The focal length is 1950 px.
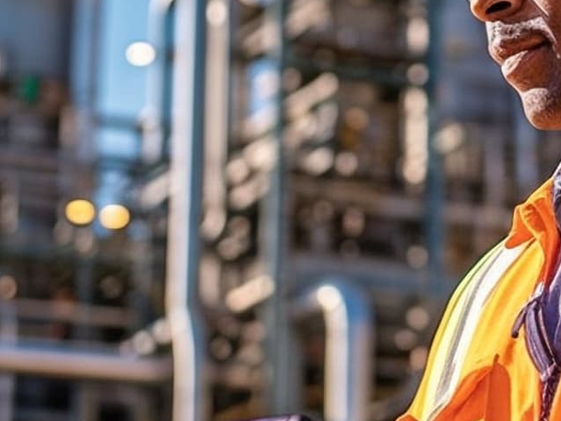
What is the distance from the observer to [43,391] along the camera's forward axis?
1611 cm

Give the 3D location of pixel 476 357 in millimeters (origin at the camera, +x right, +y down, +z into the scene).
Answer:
(189, 142, 1887)

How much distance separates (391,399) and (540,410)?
12016mm

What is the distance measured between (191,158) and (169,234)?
1.52m

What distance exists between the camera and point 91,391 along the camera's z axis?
15324 mm

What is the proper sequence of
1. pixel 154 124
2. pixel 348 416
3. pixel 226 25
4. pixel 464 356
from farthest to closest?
pixel 154 124 → pixel 226 25 → pixel 348 416 → pixel 464 356

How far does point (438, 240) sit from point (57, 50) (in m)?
6.95

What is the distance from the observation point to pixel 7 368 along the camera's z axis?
42.7 ft

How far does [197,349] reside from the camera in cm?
1251

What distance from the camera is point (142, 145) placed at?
17.7m

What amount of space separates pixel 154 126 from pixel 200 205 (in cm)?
488

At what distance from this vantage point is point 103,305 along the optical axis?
16734 mm

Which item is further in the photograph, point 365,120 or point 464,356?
point 365,120

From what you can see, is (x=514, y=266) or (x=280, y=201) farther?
(x=280, y=201)

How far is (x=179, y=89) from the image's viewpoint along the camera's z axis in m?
13.1

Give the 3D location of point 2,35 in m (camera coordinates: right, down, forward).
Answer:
(-2.63, -1.67, 19.01)

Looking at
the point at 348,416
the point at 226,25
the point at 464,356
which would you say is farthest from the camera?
the point at 226,25

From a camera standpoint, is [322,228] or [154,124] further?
[154,124]

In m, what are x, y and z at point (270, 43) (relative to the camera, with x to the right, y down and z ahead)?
(-0.07, -1.29, 15.12)

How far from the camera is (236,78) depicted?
15.0 metres

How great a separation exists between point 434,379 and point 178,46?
11396 millimetres

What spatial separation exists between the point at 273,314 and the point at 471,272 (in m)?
10.6

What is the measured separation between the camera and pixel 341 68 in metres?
13.8
